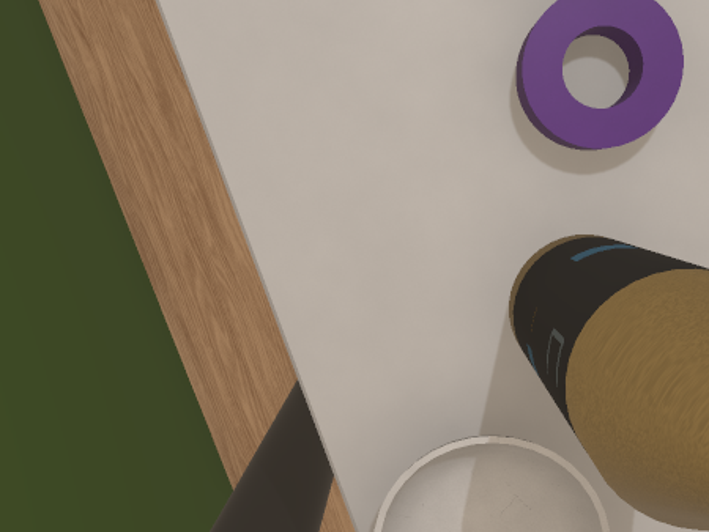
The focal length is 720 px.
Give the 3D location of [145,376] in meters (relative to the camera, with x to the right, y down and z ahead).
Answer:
(-0.280, 0.149, 0.977)

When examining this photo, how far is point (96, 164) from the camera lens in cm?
106.3

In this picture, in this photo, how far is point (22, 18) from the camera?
996 mm

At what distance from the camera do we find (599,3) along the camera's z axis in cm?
28.2

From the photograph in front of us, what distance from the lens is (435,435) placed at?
328 mm

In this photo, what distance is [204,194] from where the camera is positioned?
1.079 m

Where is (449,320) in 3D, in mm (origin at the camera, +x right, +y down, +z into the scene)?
(43, 24, 321)

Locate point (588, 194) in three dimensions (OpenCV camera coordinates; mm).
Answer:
(102, -31, 309)

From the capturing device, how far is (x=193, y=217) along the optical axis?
1.085m

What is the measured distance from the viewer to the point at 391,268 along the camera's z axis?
320mm

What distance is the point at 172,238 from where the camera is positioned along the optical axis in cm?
109.1

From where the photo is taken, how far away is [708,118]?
302 millimetres
